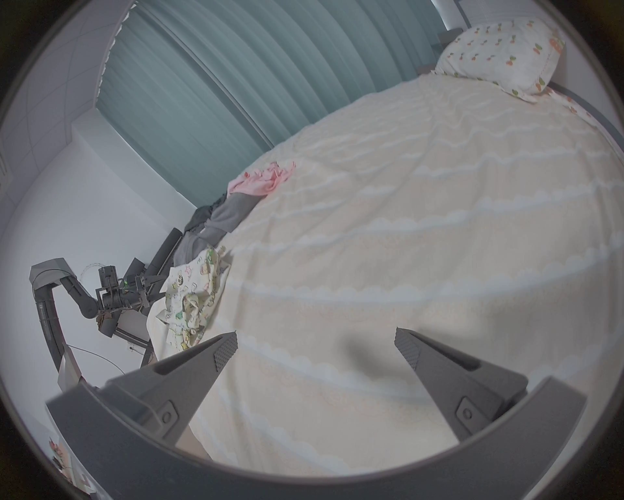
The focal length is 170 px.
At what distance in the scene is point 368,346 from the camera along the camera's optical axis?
4.93 inches

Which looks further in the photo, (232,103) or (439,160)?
(232,103)

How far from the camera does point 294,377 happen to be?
0.138 m

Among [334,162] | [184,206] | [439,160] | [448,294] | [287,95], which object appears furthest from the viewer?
[184,206]

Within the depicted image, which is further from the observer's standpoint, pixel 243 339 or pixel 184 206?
pixel 184 206

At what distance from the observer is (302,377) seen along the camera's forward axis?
0.444 ft

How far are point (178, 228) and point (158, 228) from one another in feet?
0.915

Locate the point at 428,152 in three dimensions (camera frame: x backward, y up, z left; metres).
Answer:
(-0.201, 0.147, -0.177)

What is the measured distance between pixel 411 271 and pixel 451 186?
0.384 feet

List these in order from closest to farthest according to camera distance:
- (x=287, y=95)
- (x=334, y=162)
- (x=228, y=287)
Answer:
(x=228, y=287) → (x=334, y=162) → (x=287, y=95)

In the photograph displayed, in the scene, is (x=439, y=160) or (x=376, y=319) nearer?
(x=376, y=319)

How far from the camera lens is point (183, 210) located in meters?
2.054

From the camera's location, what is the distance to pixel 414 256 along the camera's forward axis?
0.144 m

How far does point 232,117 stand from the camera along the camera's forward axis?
115.8cm

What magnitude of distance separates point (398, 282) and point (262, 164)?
105.2 centimetres

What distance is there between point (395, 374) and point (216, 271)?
1.174ft

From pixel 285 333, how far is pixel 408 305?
0.424 ft

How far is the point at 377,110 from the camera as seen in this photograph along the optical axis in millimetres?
464

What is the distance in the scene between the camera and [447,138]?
0.193 meters

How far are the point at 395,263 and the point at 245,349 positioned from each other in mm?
205

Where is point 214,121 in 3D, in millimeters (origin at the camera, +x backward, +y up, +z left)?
(-1191, 1193, 903)

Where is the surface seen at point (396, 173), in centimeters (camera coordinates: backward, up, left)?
(-22.0, 11.4, -12.5)

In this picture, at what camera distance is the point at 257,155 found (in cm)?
144.9
